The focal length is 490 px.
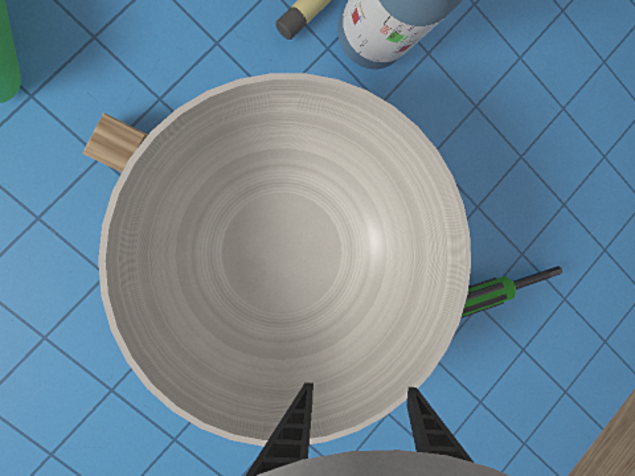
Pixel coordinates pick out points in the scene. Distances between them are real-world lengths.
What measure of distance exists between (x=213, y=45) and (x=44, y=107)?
0.342 ft

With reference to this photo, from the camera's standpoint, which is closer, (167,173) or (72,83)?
(167,173)

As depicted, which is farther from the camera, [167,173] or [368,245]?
[368,245]

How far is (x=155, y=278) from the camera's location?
0.27m

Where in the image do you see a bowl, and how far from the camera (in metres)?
(285, 257), 0.313 metres

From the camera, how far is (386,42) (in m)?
0.28

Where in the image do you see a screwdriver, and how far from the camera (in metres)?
(500,290), 0.329 metres

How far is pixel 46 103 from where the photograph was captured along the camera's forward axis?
287 millimetres

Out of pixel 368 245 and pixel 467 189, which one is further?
pixel 467 189

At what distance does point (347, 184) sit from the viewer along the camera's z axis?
1.014 feet

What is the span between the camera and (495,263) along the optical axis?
13.63 inches

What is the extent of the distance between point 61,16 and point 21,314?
0.17 m

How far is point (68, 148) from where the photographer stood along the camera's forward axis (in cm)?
29.0

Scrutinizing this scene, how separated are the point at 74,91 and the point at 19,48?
0.120 feet

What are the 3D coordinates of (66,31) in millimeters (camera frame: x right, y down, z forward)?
(-144, -120, 287)

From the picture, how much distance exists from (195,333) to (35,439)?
115 mm

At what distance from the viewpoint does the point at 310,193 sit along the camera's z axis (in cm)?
31.3

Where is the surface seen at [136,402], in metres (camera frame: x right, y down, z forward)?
(-0.110, 0.101, 0.303)

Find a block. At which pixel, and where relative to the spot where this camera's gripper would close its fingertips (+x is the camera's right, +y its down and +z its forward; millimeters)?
(113,142), offset (-123, -97, 131)

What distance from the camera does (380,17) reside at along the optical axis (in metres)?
0.26
